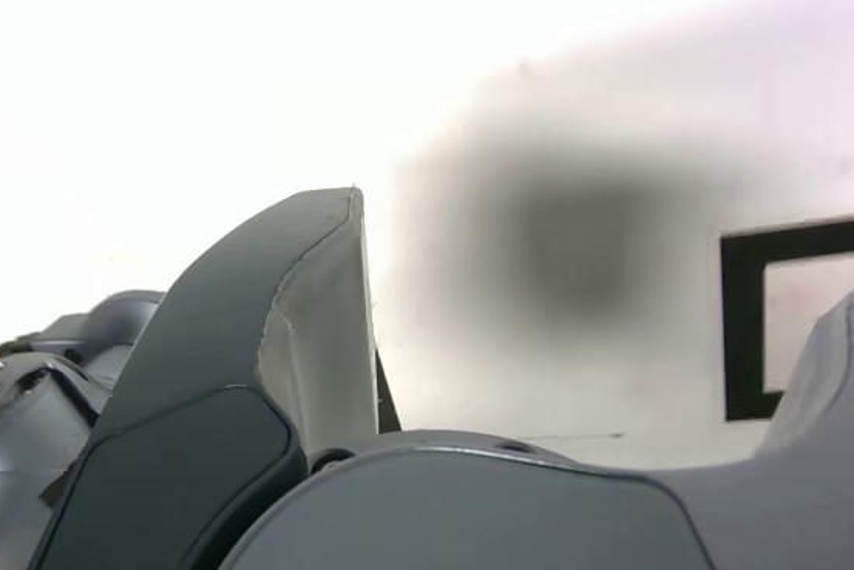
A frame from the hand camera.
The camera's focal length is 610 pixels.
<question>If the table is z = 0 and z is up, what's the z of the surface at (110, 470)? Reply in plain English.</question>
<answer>It's 8.9 in up.</answer>
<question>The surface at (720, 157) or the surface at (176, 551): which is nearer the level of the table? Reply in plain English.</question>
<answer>The surface at (720, 157) is lower.</answer>
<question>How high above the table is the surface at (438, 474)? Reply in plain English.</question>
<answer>It's 8.8 in up.</answer>
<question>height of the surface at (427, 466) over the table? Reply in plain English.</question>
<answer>It's 8.8 in up.</answer>
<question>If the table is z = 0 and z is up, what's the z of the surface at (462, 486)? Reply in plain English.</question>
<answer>Its height is 8.9 in.</answer>
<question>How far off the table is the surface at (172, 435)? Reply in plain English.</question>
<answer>Its height is 8.7 in.</answer>
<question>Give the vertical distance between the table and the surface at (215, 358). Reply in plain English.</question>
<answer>It's 8.2 in up.</answer>
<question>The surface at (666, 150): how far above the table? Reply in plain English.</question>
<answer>Its height is 0.0 in.</answer>
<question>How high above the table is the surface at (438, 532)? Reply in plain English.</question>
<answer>Its height is 9.1 in.</answer>
